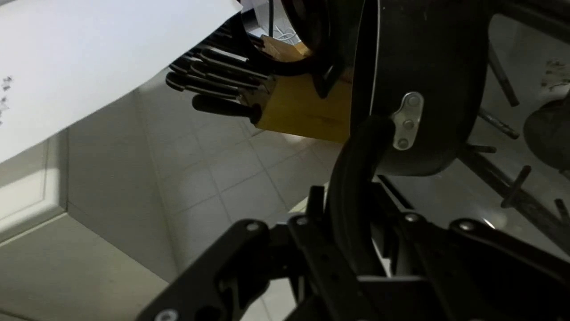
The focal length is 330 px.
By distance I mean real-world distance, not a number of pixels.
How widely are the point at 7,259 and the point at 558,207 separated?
2.040 feet

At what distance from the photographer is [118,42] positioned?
15.94 inches

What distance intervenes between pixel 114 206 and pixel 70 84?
0.616ft

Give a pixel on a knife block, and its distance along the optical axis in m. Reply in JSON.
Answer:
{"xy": [302, 109], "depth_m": 0.590}

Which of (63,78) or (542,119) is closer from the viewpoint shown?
(542,119)

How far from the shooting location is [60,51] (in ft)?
1.356

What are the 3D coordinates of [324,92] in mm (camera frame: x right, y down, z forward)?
(61, -115, 536)

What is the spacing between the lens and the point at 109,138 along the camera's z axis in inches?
24.26

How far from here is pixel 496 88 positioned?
37.7 cm

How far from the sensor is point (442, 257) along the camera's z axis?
96 millimetres

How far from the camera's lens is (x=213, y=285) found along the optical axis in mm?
91

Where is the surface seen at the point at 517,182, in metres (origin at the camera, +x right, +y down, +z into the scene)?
(0.269, 0.024, 0.383)

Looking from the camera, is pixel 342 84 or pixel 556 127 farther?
pixel 342 84

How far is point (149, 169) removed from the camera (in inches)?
31.61

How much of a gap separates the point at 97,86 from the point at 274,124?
28.6cm

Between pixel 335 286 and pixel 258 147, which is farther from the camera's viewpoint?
pixel 258 147

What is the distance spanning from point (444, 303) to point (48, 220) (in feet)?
1.381

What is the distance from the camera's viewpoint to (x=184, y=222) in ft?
2.398
